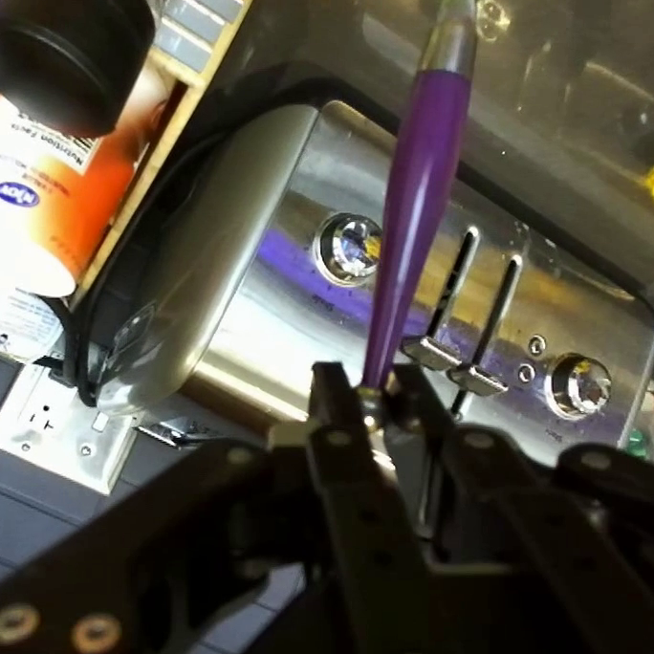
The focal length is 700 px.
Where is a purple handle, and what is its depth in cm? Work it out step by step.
Pixel: (433, 124)
Endpoints: (374, 387), (446, 71)
Apparent size = √((446 - 374)² + (387 - 71)²) = 324 px
True size ≈ 6.5 cm
Depth = focal length · true size / apparent size = 700 · 6.5 / 324 = 14.0 cm
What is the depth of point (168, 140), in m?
0.358
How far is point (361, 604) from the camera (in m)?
0.081
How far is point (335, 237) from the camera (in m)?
0.369
